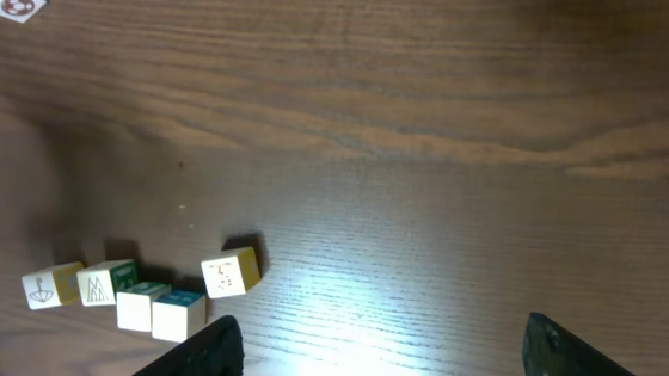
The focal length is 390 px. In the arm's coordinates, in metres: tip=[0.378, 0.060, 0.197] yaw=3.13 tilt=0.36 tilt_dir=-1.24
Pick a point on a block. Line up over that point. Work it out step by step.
Block: pixel (50, 285)
Going straight down, the gripper lands at: (409, 227)
Error right in the image: about -0.292 m
Error up in the image: about -0.052 m
Image right, in the arm's axes = (cos(yaw), sin(yaw)) = (cos(3.13), sin(3.13)) = (-1.000, 0.012)
Image up, in the arm's axes = (-sin(yaw), cos(yaw)) = (-0.012, -1.000)
Move = error right * image right + error up * image up = -0.292 * (-1.000, 0.012) + (-0.052) * (-0.012, -1.000) = (0.293, 0.048) m
Target = tip + move = (0.378, 0.060) + (0.293, 0.048) = (0.671, 0.108) m
Length of the move = sqrt(0.293^2 + 0.048^2) = 0.297 m
Lined up before moving (within 0.02 m)? 0.297 >= 0.02, so no
